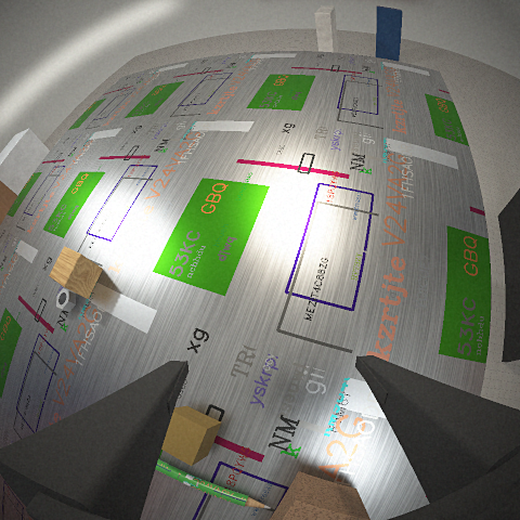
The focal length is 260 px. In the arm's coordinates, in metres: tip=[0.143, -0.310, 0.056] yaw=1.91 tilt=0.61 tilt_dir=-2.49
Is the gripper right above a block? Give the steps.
Block: pixel (190, 434)
Going straight down, the gripper lands at: (290, 372)
Offset right in the picture ≈ -0.073 m
Offset up in the picture ≈ -0.051 m
Picture right, in the arm's axes = (cos(yaw), sin(yaw)) = (cos(1.91), sin(1.91)) = (-0.333, 0.943)
Picture up, in the arm's axes = (-sin(yaw), cos(yaw)) = (-0.943, -0.333)
Move = offset right * picture right + offset up * picture up = -0.073 * (-0.333, 0.943) + (-0.051) * (-0.943, -0.333) = (0.072, -0.052) m
Goal = tip + move = (0.143, -0.310) + (0.072, -0.052) = (0.215, -0.362) m
Length of the move = sqrt(0.072^2 + (-0.052)^2) = 0.089 m
Lined up (within 0.02 m)? 0.089 >= 0.02, so no
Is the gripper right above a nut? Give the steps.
Nut: pixel (69, 300)
Going straight down, the gripper lands at: (290, 372)
Offset right in the picture ≈ -0.259 m
Offset up in the picture ≈ 0.070 m
Picture right, in the arm's axes = (cos(yaw), sin(yaw)) = (cos(1.91), sin(1.91)) = (-0.333, 0.943)
Picture up, in the arm's axes = (-sin(yaw), cos(yaw)) = (-0.943, -0.333)
Move = offset right * picture right + offset up * picture up = -0.259 * (-0.333, 0.943) + 0.070 * (-0.943, -0.333) = (0.020, -0.268) m
Goal = tip + move = (0.143, -0.310) + (0.020, -0.268) = (0.163, -0.578) m
Length of the move = sqrt(0.020^2 + (-0.268)^2) = 0.269 m
Lined up (within 0.02 m)? 0.269 >= 0.02, so no
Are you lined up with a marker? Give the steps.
Marker: pixel (207, 486)
Going straight down, the gripper lands at: (290, 372)
Offset right in the picture ≈ -0.069 m
Offset up in the picture ≈ -0.105 m
Picture right, in the arm's axes = (cos(yaw), sin(yaw)) = (cos(1.91), sin(1.91)) = (-0.333, 0.943)
Picture up, in the arm's axes = (-sin(yaw), cos(yaw)) = (-0.943, -0.333)
Move = offset right * picture right + offset up * picture up = -0.069 * (-0.333, 0.943) + (-0.105) * (-0.943, -0.333) = (0.122, -0.030) m
Goal = tip + move = (0.143, -0.310) + (0.122, -0.030) = (0.265, -0.340) m
Length of the move = sqrt(0.122^2 + (-0.030)^2) = 0.126 m
Lined up (within 0.02 m)? 0.126 >= 0.02, so no
